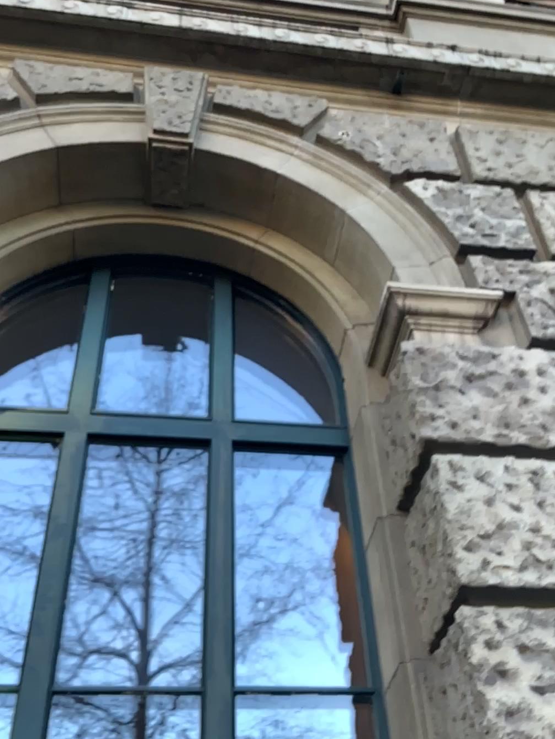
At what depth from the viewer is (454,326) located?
318cm

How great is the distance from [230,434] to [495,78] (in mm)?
2317

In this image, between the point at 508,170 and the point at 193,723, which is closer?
the point at 193,723

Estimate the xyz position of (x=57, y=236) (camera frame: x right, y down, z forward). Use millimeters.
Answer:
(-916, -556, 3733)

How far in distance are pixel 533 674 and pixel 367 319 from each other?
5.64ft

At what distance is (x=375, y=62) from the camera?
4282 mm

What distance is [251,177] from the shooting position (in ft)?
12.7

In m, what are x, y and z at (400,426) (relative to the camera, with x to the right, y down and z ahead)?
(0.43, 0.20, 3.08)

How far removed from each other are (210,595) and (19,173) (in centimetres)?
188

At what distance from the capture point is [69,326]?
412 cm

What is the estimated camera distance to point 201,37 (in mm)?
4172

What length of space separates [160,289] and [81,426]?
1.14 m

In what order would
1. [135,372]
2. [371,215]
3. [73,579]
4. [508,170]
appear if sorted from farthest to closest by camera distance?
[135,372] > [508,170] > [371,215] > [73,579]

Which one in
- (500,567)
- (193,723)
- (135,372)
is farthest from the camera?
(135,372)

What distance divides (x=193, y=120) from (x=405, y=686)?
255 centimetres

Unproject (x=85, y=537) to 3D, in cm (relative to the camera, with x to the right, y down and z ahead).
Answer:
(-66, 58, 311)

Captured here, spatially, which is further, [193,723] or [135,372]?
[135,372]

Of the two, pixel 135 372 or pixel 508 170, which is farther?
pixel 135 372

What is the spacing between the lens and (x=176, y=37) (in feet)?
13.6

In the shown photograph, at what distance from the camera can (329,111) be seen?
13.4ft

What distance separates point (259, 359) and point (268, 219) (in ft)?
3.09

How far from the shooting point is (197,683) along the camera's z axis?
275 cm

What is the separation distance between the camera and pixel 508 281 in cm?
334
